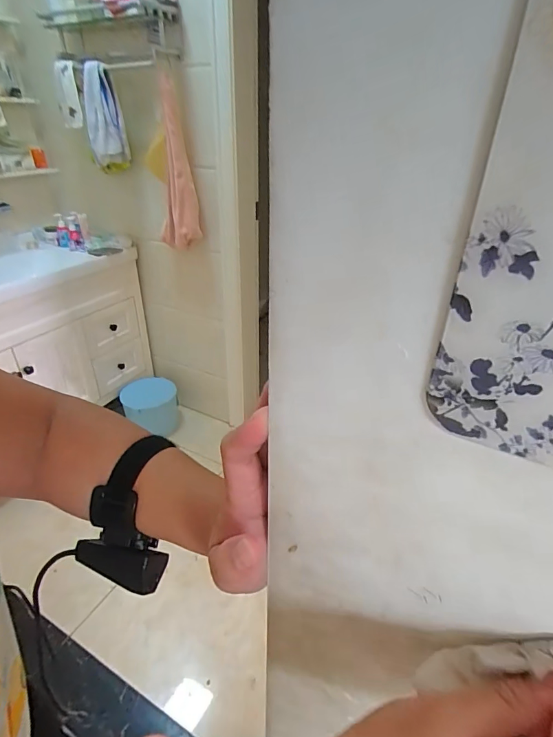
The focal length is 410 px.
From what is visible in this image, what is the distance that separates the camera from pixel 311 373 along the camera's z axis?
0.535ft

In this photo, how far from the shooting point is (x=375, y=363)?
0.483ft

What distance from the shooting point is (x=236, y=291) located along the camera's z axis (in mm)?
1670

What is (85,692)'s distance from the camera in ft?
3.552

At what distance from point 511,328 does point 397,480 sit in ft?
0.245

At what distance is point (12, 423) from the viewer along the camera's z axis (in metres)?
0.294

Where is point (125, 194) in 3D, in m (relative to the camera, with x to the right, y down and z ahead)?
(-0.572, -0.658, 1.555)

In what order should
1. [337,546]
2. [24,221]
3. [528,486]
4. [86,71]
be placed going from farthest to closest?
[24,221], [86,71], [337,546], [528,486]

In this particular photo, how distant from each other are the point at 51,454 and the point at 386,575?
24.1 cm

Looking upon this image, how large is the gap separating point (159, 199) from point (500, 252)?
150.7cm

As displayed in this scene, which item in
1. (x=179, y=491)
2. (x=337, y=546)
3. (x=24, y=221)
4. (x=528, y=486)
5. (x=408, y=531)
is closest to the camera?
(x=528, y=486)

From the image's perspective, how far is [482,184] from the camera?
104 millimetres

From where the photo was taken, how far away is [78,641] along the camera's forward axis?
3.862 ft

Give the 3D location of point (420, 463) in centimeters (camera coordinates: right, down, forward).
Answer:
(5.5, 3.6, 15.6)

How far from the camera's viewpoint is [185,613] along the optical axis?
1.267 m

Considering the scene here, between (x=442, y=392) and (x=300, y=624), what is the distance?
0.196 meters

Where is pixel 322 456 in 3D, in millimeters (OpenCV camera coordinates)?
(20, 39, 180)

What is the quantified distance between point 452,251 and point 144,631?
4.742ft

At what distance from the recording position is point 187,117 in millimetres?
1235

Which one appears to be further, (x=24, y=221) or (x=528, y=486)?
(x=24, y=221)

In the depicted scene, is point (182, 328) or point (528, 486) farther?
point (182, 328)

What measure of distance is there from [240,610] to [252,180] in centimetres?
137.1
